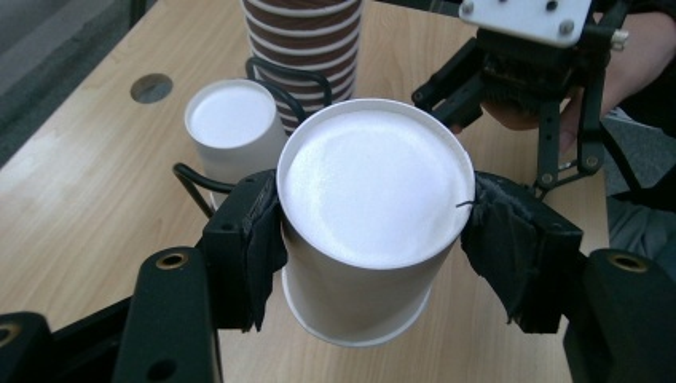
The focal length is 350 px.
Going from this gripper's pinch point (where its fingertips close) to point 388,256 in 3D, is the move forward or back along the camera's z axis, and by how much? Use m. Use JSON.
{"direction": "back", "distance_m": 0.023}

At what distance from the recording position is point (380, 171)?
0.102 meters

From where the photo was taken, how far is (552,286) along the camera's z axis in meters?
0.073

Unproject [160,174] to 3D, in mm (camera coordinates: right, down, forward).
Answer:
(-182, -17, 353)

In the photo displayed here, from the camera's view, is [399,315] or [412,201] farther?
[399,315]

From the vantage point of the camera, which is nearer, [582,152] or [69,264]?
[582,152]

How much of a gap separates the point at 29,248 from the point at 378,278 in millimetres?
370

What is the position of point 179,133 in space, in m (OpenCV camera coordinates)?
(-0.174, -0.064, 0.379)

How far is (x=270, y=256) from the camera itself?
9.1 centimetres

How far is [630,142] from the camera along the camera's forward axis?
1186mm

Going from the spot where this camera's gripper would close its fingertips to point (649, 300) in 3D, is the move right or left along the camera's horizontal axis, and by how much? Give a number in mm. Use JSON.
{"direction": "right", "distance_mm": 41}

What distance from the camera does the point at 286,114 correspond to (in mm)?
292

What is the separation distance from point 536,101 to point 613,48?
4.2cm

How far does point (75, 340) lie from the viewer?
0.203ft

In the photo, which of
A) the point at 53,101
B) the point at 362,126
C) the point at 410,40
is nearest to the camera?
the point at 362,126

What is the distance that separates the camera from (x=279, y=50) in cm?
24.3

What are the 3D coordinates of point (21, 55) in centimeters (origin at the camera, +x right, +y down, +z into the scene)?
(-125.1, -54.0, 136.0)

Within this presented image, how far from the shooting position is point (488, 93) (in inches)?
8.62

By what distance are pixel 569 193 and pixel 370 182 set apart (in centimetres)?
33.4

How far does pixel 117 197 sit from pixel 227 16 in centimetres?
29.2

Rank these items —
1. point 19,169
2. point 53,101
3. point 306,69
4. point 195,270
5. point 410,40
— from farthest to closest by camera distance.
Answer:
1. point 53,101
2. point 410,40
3. point 19,169
4. point 306,69
5. point 195,270

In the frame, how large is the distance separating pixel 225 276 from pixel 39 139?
1.415 feet

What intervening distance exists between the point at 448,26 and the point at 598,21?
311 mm

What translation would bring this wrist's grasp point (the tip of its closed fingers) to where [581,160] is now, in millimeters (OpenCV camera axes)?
(122, -19, 75)

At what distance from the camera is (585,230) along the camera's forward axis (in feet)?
1.074

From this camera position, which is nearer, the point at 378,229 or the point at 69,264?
the point at 378,229

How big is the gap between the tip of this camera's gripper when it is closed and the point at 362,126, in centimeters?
2.3
